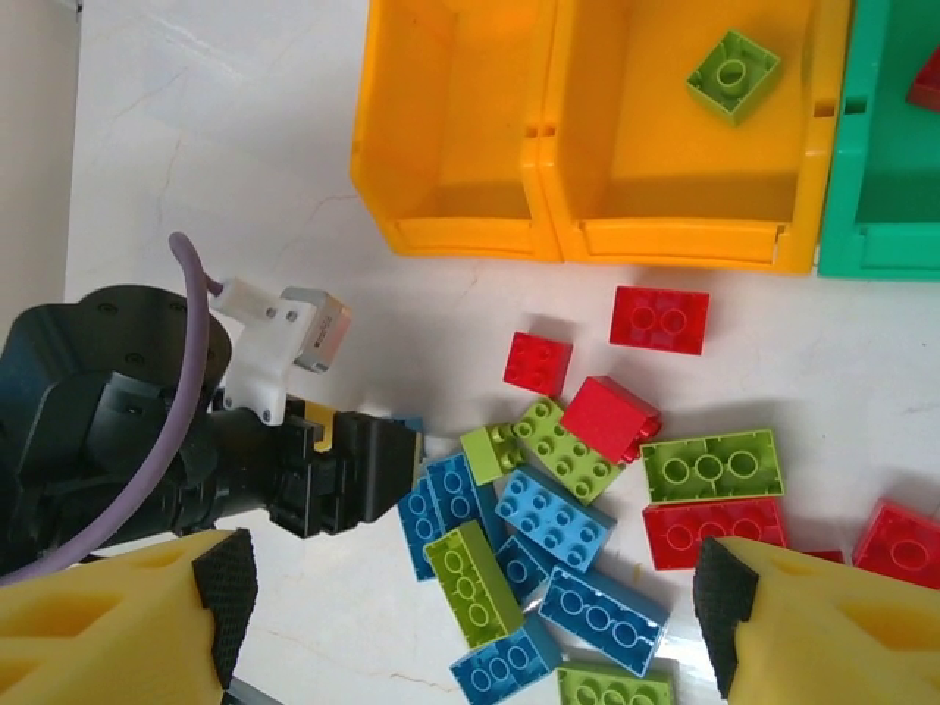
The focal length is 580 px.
Question: Grasp planning: width of the red lego seen at x=657, y=319?
Answer: 3.1 centimetres

Question: How far would I have to move to get from the small lime green lego seen at x=475, y=586 to the red rectangular plastic brick seen at x=677, y=528 in a straight line?
Answer: 11.7 centimetres

Question: Tell me how far into the scene the red lego seen at x=657, y=319 sits, measured from the camera.
Answer: 30.1 centimetres

Question: The red rectangular plastic brick seen at x=677, y=528 — depth?
Answer: 29.5 centimetres

Question: How long is the small lime green lego seen at x=475, y=586 in actual size?
Answer: 6.4 centimetres

